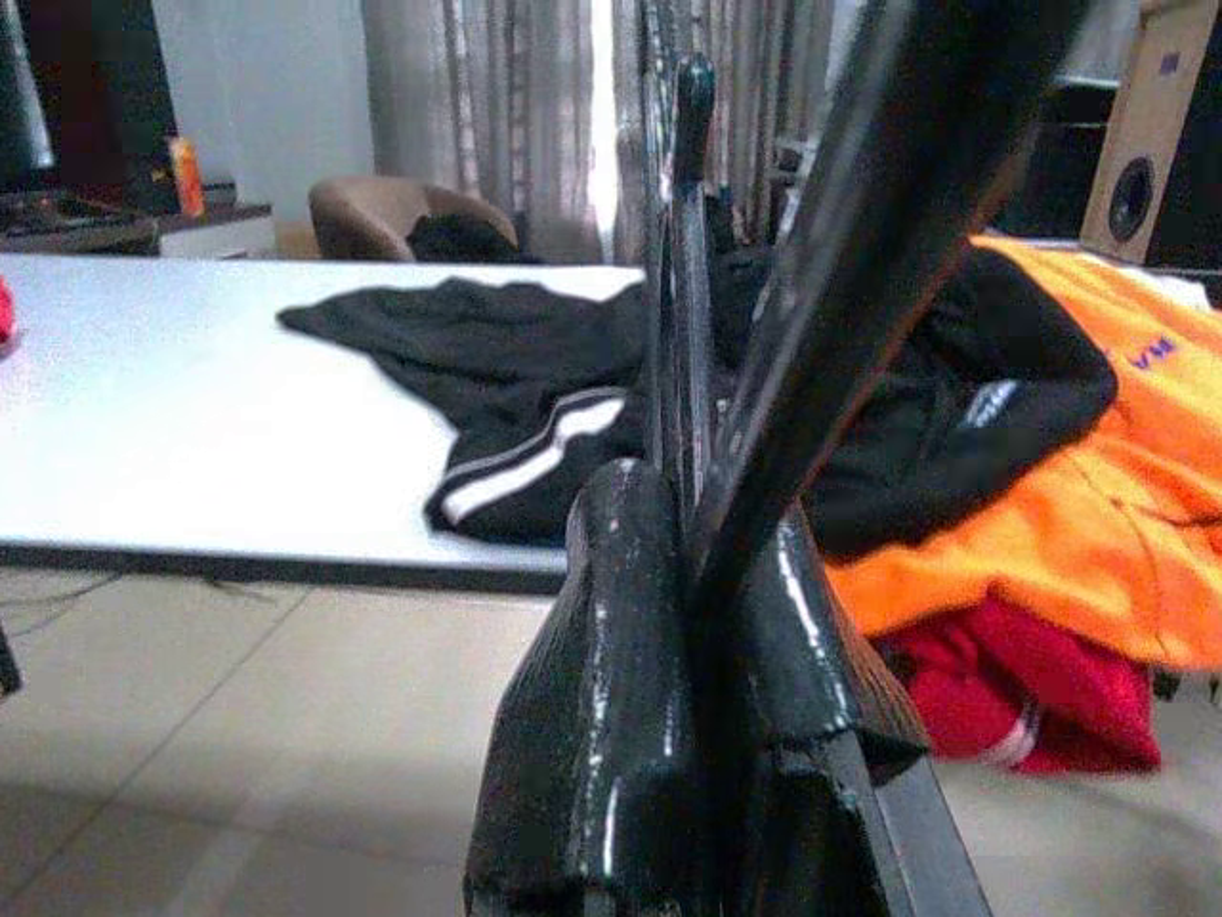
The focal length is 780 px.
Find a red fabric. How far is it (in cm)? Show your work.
Position in the image: (1012, 692)
Edges: (1019, 607), (1022, 770)
Apparent span = √((1022 - 1019)² + (770 - 607)²) = 163 px
Physical span ≈ 5.6 cm
Depth = focal length × physical span / apparent span = 780 × 5.6 / 163 = 26.8 cm
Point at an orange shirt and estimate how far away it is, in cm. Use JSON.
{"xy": [1100, 543], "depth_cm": 28.0}
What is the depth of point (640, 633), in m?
0.063
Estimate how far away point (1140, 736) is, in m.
0.245
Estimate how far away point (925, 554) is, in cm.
28.1
